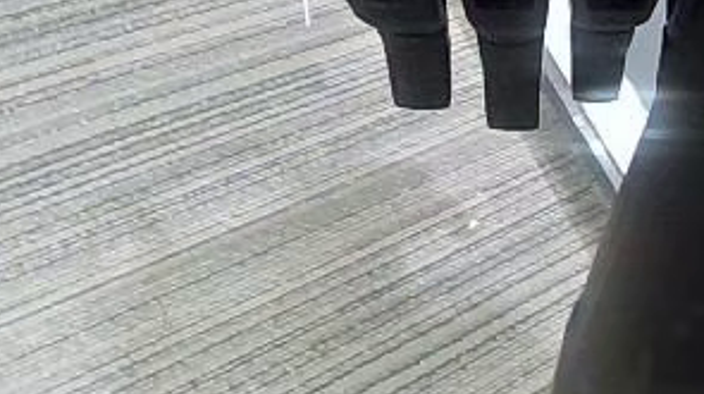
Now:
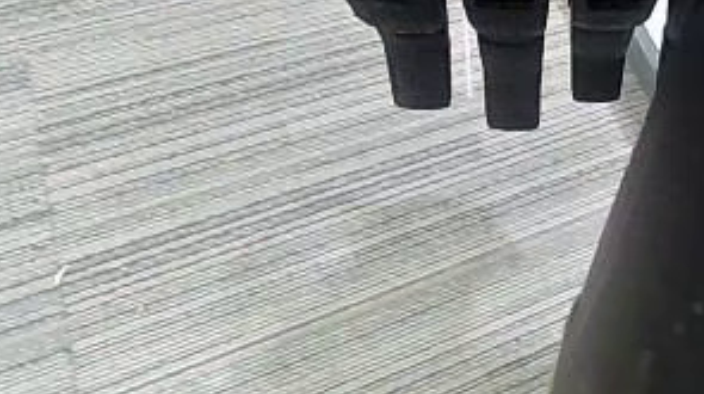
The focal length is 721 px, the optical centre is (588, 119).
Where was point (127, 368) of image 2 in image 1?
out of view
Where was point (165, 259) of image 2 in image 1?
out of view
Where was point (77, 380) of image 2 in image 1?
out of view
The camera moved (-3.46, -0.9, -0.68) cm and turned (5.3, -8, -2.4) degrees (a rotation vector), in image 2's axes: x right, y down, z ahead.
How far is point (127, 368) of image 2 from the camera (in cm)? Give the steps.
Same point in image 1: out of view, so can't triangulate
Depth ≈ 45.5 cm
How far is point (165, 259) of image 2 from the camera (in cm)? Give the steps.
Same point in image 1: out of view, so can't triangulate
Depth ≈ 49.0 cm
